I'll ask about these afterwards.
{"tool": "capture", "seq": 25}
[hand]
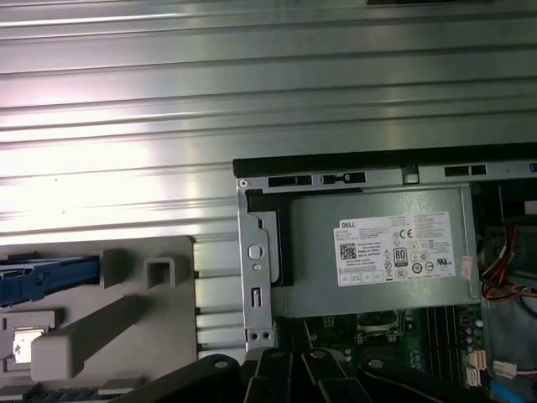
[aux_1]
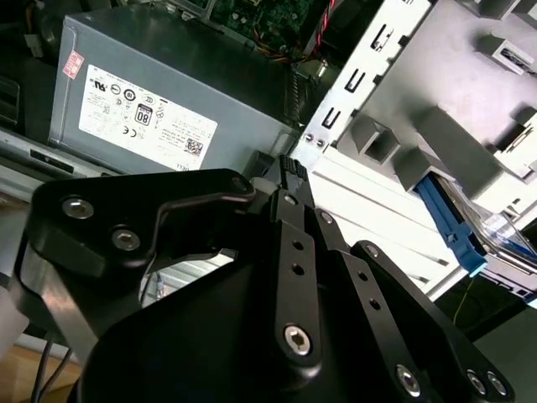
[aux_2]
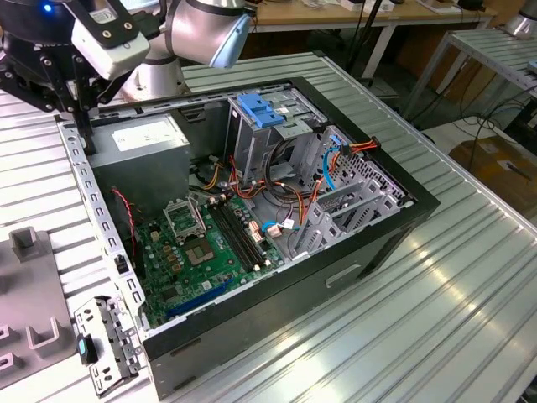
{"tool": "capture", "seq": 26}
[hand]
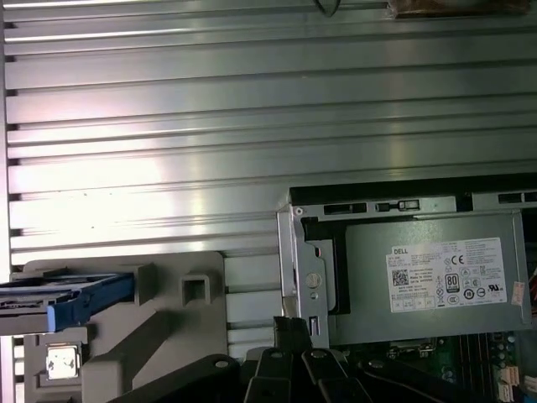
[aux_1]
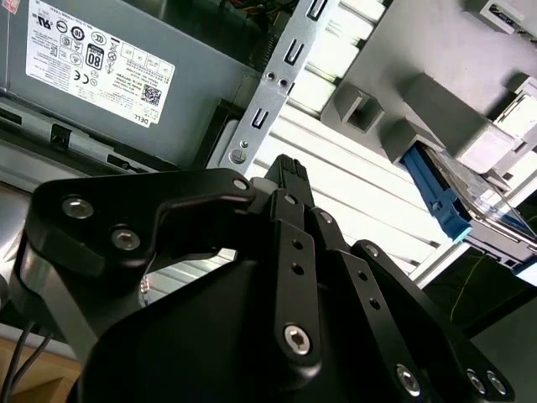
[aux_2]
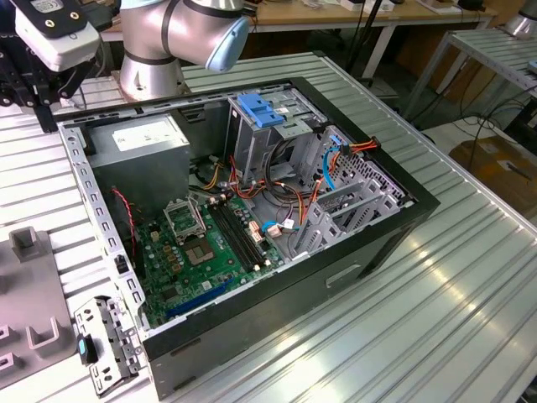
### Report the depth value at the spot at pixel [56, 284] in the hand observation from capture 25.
Measured from the camera, the spot at pixel [56, 284] in the hand observation from capture 25 is 257 mm away.

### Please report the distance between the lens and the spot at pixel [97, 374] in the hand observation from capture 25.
From the look of it, the spot at pixel [97, 374] in the hand observation from capture 25 is 350 mm from the camera.

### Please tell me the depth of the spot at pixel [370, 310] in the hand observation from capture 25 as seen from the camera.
The spot at pixel [370, 310] in the hand observation from capture 25 is at a depth of 212 mm.

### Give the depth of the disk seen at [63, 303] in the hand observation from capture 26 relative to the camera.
The disk seen at [63, 303] in the hand observation from capture 26 is at a depth of 210 mm.

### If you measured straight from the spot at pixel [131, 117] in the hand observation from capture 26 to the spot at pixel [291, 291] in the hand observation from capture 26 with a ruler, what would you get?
The estimated distance from the spot at pixel [291, 291] in the hand observation from capture 26 to the spot at pixel [131, 117] in the hand observation from capture 26 is 262 mm.

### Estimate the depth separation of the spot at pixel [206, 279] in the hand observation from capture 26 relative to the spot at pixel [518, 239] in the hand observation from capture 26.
Compared with the spot at pixel [518, 239] in the hand observation from capture 26, the spot at pixel [206, 279] in the hand observation from capture 26 is farther from the lens by 107 mm.

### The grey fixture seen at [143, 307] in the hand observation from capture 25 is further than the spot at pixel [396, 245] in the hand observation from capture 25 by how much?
The depth of the grey fixture seen at [143, 307] in the hand observation from capture 25 minus the depth of the spot at pixel [396, 245] in the hand observation from capture 25 comes out to 143 mm.

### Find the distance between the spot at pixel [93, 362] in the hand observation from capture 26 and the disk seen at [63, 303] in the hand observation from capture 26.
The spot at pixel [93, 362] in the hand observation from capture 26 and the disk seen at [63, 303] in the hand observation from capture 26 sit about 47 mm from each other.

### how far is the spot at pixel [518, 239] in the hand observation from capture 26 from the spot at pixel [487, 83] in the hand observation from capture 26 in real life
From the spot at pixel [487, 83] in the hand observation from capture 26 to the spot at pixel [518, 239] in the hand observation from capture 26 it is 256 mm.

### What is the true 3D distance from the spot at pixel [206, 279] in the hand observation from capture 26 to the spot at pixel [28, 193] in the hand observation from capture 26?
The distance separating the spot at pixel [206, 279] in the hand observation from capture 26 and the spot at pixel [28, 193] in the hand observation from capture 26 is roughly 230 mm.

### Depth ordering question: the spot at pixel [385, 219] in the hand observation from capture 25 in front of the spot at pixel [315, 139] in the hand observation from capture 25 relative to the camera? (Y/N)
Y.

